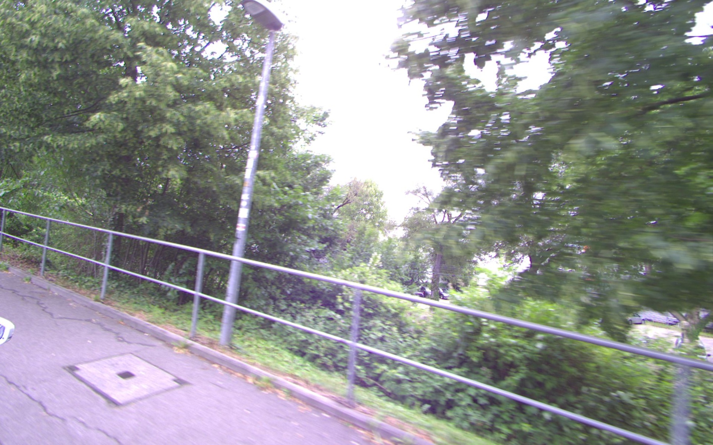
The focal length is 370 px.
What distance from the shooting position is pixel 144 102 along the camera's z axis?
4183mm

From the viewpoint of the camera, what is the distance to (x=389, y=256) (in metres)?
13.2

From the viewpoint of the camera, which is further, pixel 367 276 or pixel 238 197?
pixel 367 276

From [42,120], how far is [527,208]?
20.9ft

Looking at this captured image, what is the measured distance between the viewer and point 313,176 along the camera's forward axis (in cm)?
989

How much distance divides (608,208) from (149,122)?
475 centimetres

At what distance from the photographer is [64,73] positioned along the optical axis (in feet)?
13.8

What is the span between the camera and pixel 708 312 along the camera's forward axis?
235 cm

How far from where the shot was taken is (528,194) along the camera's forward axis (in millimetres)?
3137

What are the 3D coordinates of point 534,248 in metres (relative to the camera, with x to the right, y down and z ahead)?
(1.42, 0.12, 2.95)

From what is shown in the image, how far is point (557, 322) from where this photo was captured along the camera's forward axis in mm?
5132

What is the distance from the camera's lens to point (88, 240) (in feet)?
32.9

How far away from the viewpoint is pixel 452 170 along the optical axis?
4.12 meters

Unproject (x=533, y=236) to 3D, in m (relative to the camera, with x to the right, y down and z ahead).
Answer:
(1.41, 0.03, 2.94)

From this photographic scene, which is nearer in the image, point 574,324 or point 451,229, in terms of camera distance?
point 451,229

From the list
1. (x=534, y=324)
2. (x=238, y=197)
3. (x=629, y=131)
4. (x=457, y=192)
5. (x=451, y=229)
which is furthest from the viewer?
(x=238, y=197)

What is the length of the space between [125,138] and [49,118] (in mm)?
1477

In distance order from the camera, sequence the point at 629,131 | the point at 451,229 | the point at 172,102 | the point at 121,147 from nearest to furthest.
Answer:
the point at 629,131, the point at 451,229, the point at 172,102, the point at 121,147

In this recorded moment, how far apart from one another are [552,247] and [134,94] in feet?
14.4

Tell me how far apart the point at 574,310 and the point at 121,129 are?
4.96m

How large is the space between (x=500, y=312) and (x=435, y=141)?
3.68m

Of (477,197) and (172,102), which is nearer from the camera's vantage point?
(477,197)

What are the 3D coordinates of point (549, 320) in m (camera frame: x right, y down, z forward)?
(2.69, 1.19, 5.16)
